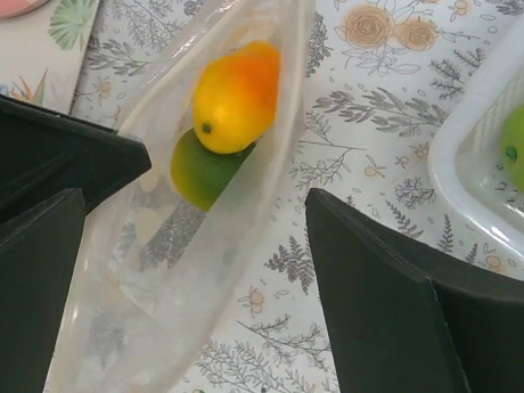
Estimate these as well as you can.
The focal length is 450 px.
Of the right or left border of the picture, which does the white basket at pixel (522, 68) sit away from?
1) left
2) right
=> 1)
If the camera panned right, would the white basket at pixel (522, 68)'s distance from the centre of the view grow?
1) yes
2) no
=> 2)
